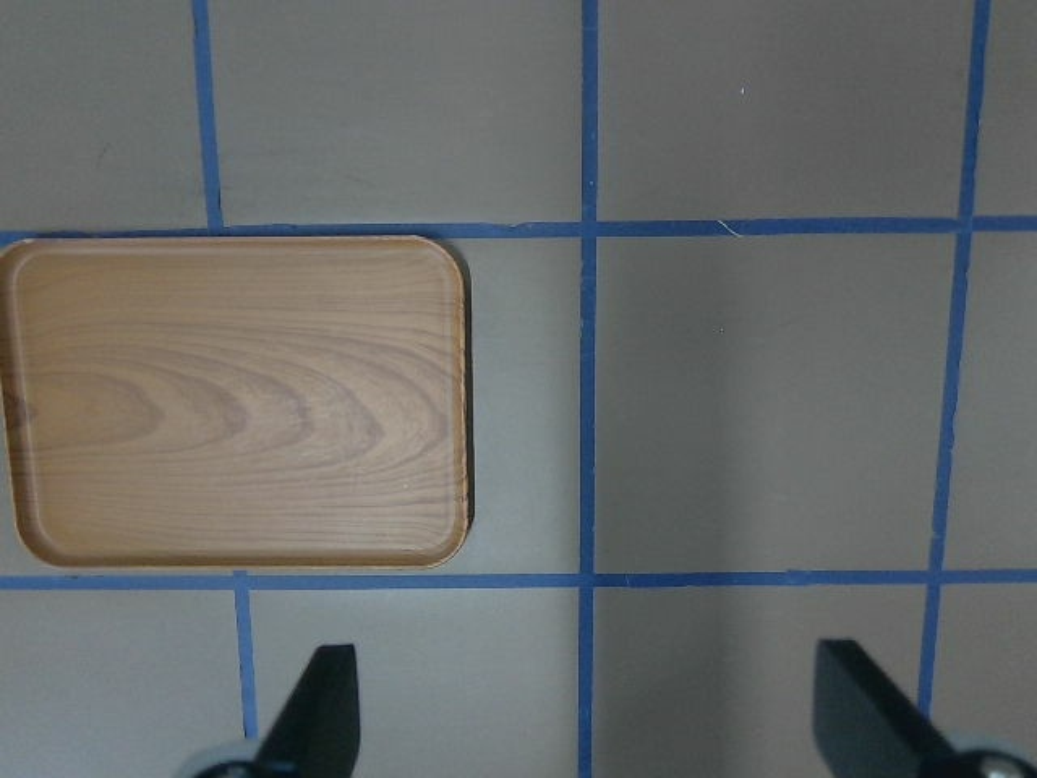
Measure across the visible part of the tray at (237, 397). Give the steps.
Actual span ≈ 22.3 cm
Edges: (234, 240), (236, 565)
Span in the image = √((236 − 234)² + (565 − 240)²) = 325 px
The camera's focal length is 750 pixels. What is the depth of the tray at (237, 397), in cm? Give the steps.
Depth = focal length × actual span / span in the image = 750 × 22.3 / 325 = 51.5 cm
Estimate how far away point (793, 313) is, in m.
0.495
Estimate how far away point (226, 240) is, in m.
0.490
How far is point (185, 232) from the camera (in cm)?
49.0
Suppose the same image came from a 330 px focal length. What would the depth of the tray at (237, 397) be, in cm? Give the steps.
Depth = focal length × actual span / span in the image = 330 × 22.3 / 325 = 22.6 cm
